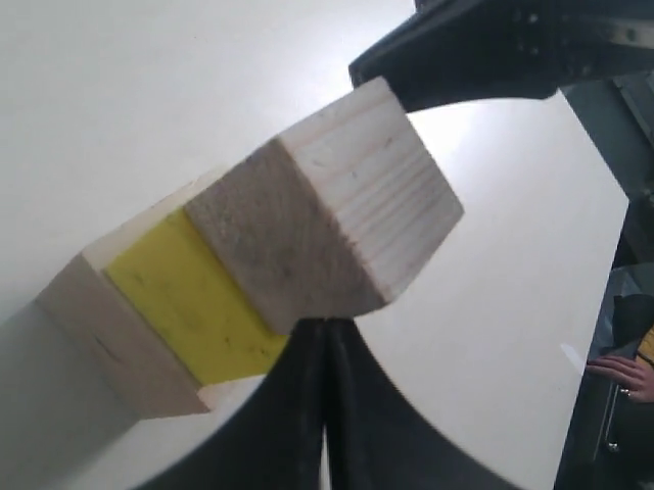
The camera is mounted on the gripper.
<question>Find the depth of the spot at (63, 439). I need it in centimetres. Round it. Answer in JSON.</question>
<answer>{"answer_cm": 23}</answer>
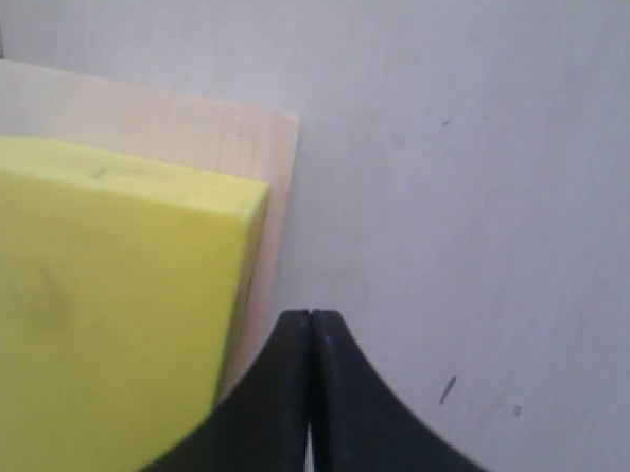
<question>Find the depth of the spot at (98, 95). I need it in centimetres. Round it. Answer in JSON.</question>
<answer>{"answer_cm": 13}</answer>
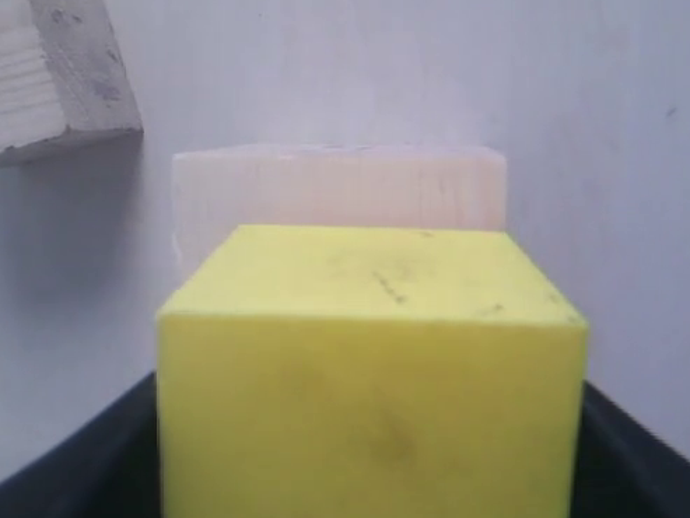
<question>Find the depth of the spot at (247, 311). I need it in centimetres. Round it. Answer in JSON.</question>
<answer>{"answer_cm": 9}</answer>
